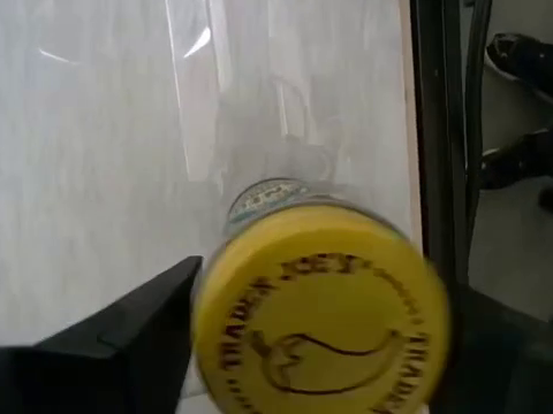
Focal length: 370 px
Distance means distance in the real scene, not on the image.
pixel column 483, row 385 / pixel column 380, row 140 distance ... 13 cm
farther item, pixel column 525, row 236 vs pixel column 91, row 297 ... pixel column 525, row 236
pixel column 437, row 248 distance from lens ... 18 cm
